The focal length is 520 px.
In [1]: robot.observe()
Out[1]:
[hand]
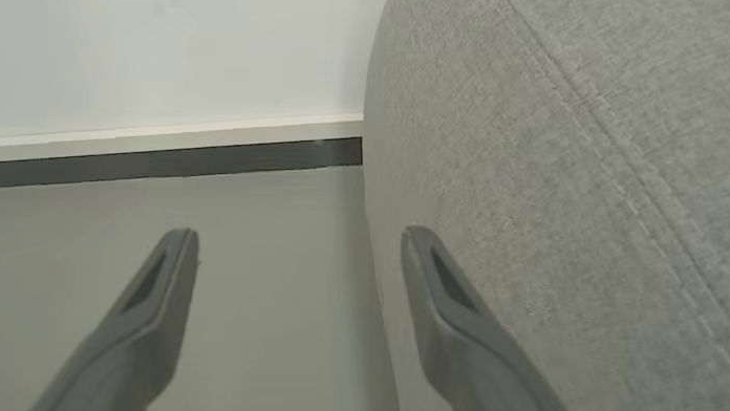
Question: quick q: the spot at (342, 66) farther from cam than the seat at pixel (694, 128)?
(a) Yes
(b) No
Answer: a

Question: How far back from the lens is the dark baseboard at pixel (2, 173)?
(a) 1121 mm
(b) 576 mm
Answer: b

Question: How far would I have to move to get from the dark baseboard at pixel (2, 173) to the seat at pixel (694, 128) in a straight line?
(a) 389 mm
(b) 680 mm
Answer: b

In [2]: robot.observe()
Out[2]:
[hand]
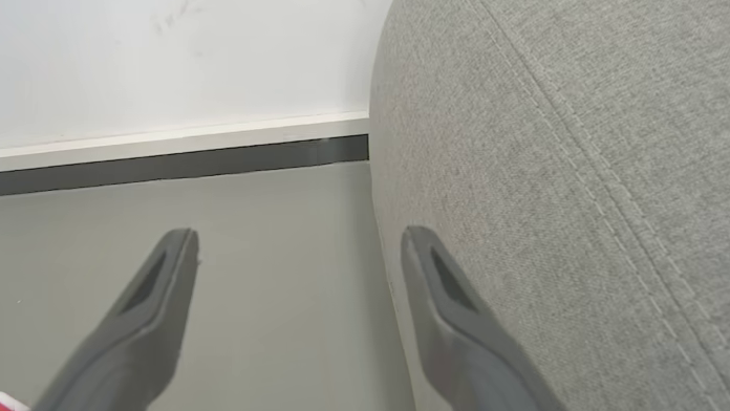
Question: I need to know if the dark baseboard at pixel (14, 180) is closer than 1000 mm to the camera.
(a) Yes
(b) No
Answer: a

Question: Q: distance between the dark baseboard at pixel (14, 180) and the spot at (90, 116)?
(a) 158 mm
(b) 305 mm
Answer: a

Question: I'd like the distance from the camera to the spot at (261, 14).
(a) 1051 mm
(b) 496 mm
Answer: b

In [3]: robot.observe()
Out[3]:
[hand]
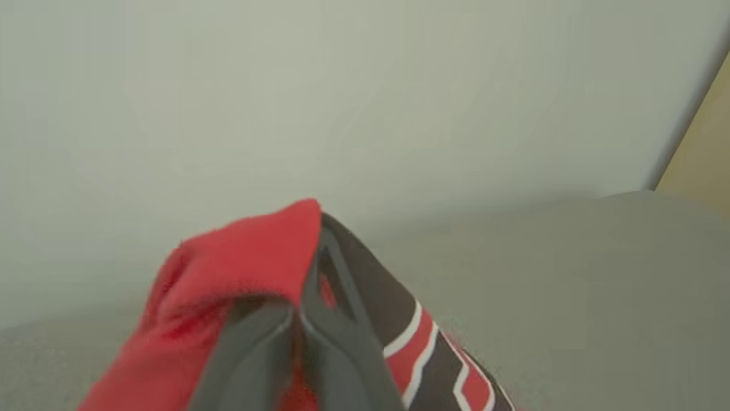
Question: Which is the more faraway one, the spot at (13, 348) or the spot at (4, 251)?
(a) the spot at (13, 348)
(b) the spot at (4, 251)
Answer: b

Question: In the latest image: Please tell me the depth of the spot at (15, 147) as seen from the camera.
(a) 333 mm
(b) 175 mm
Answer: a

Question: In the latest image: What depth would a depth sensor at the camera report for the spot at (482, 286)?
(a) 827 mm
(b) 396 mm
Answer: b

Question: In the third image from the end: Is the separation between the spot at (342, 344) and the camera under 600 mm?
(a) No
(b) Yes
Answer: b

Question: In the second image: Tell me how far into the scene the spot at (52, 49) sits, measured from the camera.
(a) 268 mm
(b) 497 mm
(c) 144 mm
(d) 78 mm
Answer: b

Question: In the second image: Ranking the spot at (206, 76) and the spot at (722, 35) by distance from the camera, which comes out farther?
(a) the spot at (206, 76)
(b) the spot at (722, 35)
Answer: a

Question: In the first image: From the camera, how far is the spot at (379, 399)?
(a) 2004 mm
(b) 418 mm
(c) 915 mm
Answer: b

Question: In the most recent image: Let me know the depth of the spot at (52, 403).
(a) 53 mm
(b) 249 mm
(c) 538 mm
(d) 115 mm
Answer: b

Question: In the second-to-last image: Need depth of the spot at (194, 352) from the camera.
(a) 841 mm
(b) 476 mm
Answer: b

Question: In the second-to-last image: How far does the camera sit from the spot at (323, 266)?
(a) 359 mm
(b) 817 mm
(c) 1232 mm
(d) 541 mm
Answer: d

